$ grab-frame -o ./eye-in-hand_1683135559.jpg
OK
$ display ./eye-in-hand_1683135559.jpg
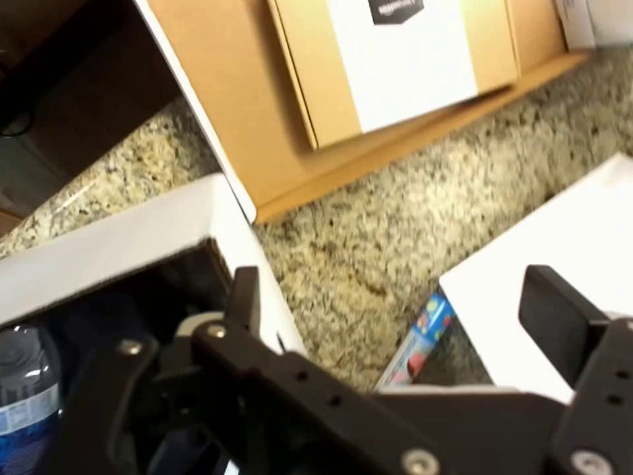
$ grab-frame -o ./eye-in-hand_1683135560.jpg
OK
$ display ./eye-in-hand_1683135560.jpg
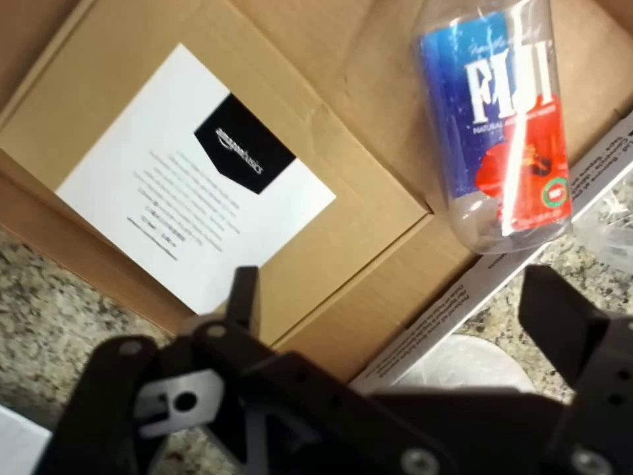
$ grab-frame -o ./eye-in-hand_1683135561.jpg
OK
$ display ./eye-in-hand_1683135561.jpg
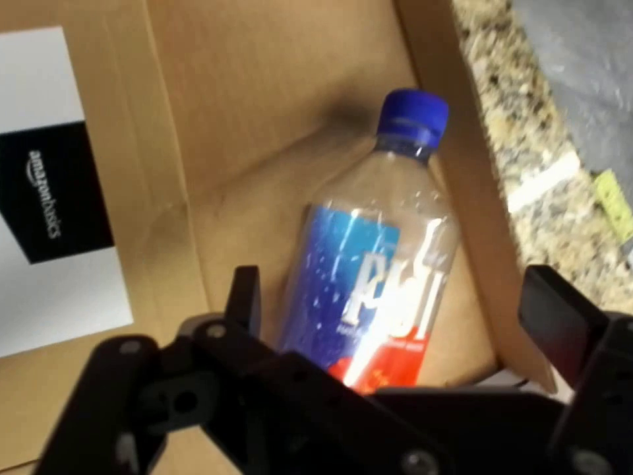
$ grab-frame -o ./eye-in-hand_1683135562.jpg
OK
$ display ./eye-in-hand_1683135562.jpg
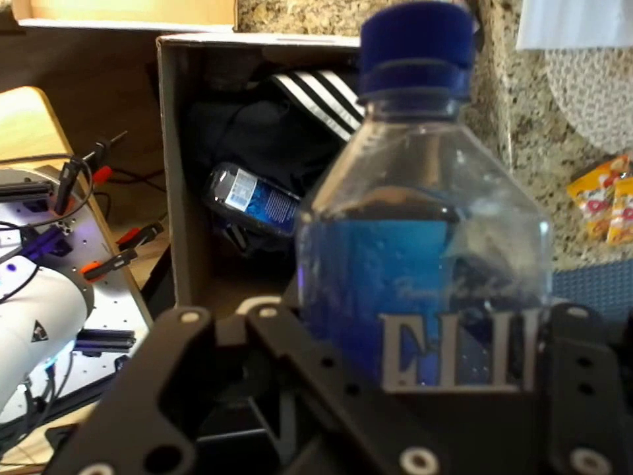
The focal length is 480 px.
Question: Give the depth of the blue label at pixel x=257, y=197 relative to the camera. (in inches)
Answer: ~24.8 in.

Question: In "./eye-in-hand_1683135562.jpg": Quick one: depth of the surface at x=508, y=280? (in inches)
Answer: ~4.6 in.

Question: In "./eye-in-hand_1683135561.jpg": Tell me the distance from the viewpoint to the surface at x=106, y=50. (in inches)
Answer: ~7.8 in.

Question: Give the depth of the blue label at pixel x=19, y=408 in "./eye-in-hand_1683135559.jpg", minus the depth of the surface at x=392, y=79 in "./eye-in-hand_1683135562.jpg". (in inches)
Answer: 8.0 in.

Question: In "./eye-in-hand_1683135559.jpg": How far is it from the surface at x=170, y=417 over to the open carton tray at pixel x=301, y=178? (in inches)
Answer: ~16.3 in.

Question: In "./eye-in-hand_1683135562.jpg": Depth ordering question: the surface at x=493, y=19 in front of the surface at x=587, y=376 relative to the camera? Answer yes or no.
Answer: No.

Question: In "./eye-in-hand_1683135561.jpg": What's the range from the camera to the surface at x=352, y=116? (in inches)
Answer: ~10.0 in.

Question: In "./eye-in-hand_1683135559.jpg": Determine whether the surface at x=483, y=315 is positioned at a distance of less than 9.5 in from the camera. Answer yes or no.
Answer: No.

